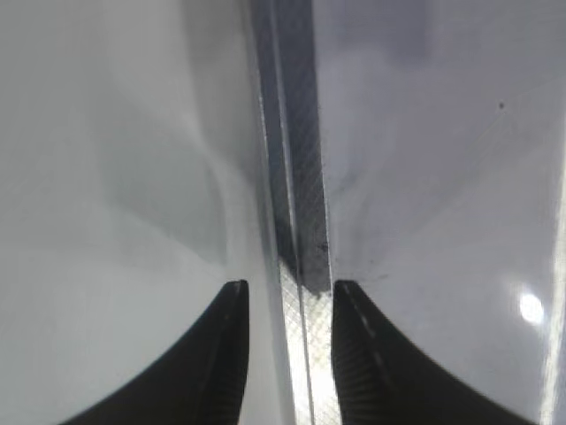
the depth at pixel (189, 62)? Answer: Roughly 13.0 cm from the viewpoint.
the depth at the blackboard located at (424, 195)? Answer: Roughly 14.4 cm from the viewpoint.
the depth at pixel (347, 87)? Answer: Roughly 12.9 cm from the viewpoint.
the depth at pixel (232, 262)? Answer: Roughly 14.9 cm from the viewpoint.
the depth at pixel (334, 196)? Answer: Roughly 13.7 cm from the viewpoint.
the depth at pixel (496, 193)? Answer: Roughly 14.9 cm from the viewpoint.
